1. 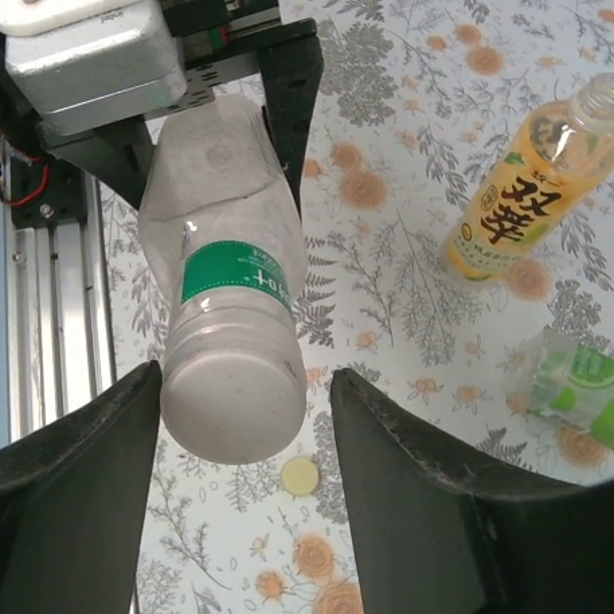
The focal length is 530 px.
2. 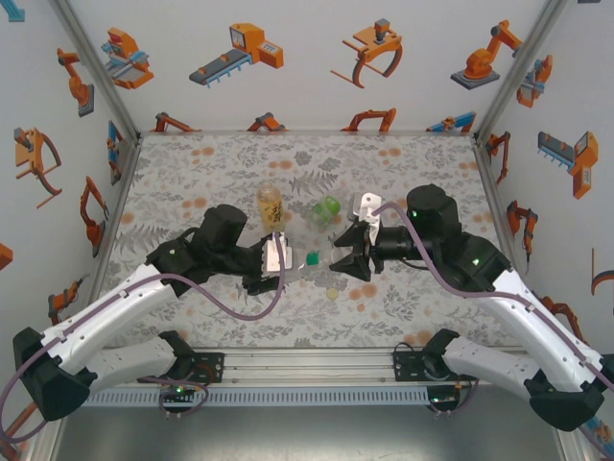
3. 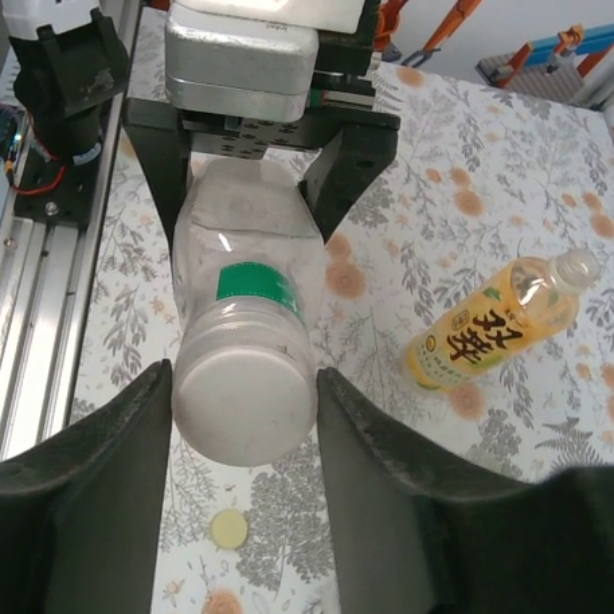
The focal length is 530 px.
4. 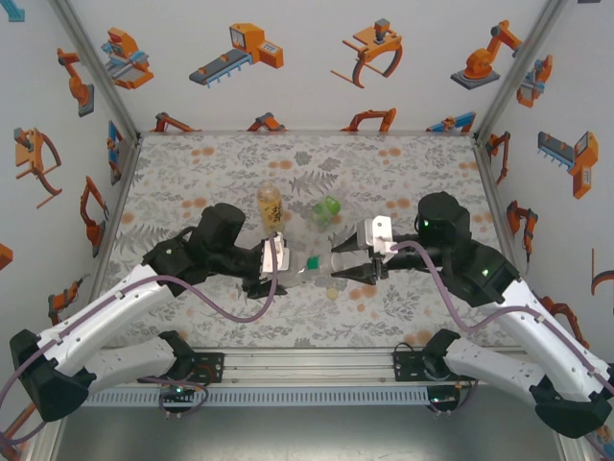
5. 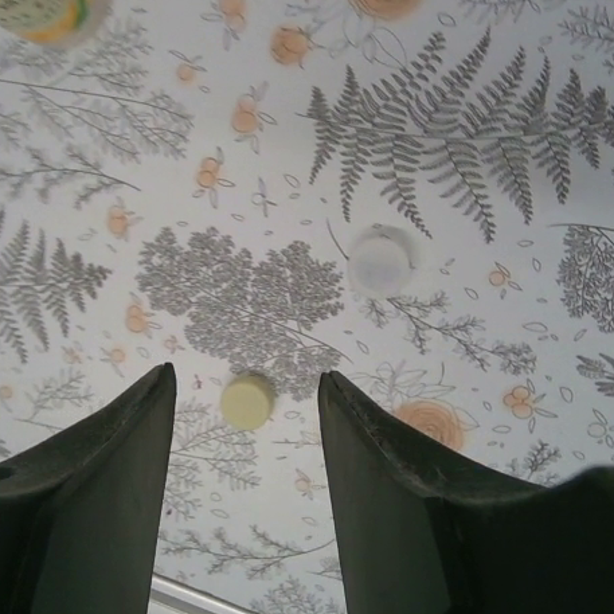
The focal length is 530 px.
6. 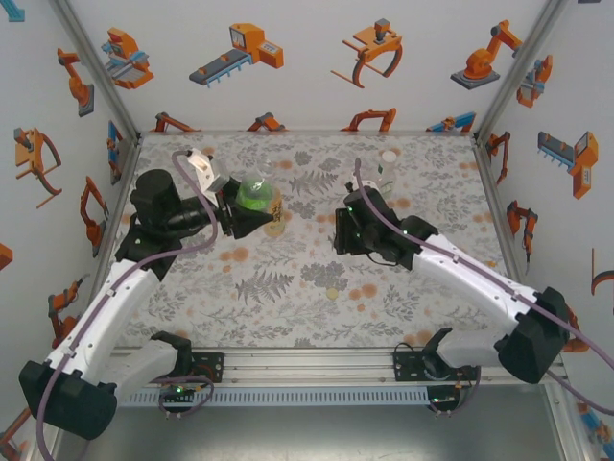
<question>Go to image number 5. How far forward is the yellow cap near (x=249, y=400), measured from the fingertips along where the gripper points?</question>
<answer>Something like 0.072 m.</answer>
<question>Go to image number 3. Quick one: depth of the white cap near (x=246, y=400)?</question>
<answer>Roughly 0.137 m.</answer>
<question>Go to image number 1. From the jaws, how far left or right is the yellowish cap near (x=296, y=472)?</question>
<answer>0.037 m right, approximately.</answer>
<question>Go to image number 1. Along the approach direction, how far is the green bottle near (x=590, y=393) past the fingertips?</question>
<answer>Around 0.123 m forward.</answer>
